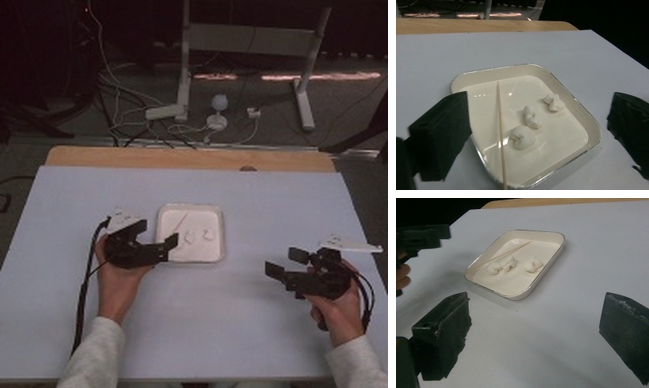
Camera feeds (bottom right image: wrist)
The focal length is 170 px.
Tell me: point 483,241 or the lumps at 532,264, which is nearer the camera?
Pretty sure it's the lumps at 532,264.
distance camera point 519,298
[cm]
Roughly 24.2 cm.
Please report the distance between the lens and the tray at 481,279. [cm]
I'd say 31.5 cm.
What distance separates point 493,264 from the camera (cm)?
Approximately 31.1 cm.
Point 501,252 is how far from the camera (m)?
The depth is 0.352 m.
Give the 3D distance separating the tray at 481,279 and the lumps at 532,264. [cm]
10.2 cm
